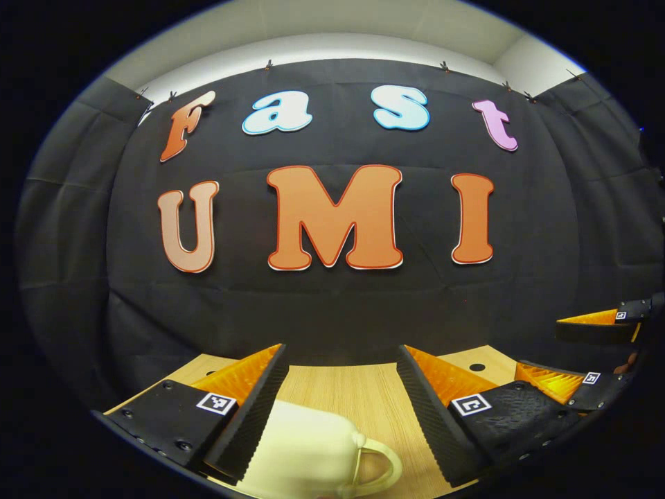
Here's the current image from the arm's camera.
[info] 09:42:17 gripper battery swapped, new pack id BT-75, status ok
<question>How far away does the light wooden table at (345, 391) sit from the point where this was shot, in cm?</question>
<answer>52.6</answer>
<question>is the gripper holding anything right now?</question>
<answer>nothing that i can see</answer>
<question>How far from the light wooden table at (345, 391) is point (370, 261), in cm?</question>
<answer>45.0</answer>
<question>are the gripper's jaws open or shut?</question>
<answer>the jaws are open, with a wide gap between them.</answer>
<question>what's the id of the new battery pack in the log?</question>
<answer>BT-75</answer>
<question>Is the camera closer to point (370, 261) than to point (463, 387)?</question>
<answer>No</answer>
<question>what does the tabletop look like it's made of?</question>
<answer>light wood</answer>
